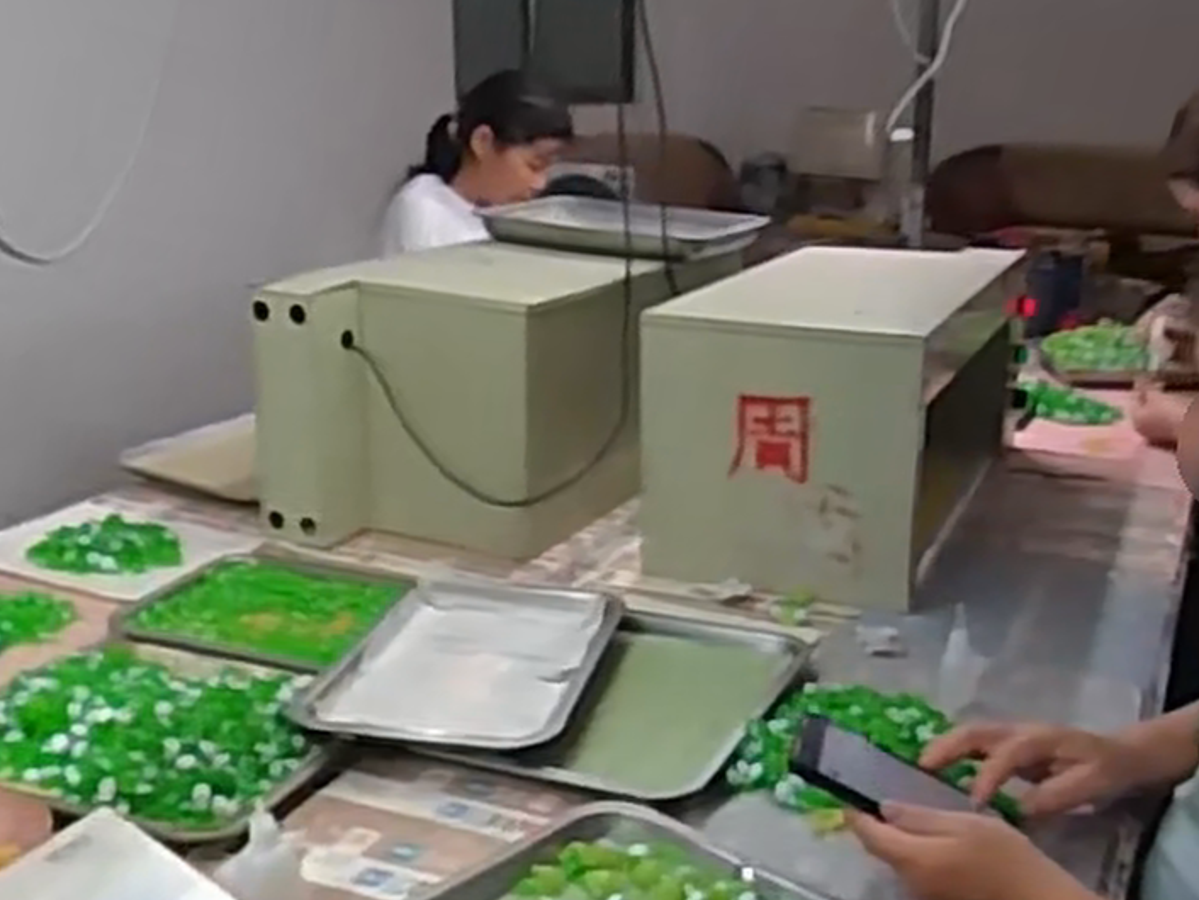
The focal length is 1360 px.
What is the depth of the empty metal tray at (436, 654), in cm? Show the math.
Edge pixels: (298, 692), (568, 721)
Physical size: about 23.3 cm
Size in the image = sqrt((568 - 298)^2 + (721 - 692)^2) = 272 px
Distance from the camera = focal length * physical size / size in the image = 1360 * 23.3 / 272 = 116.5 cm
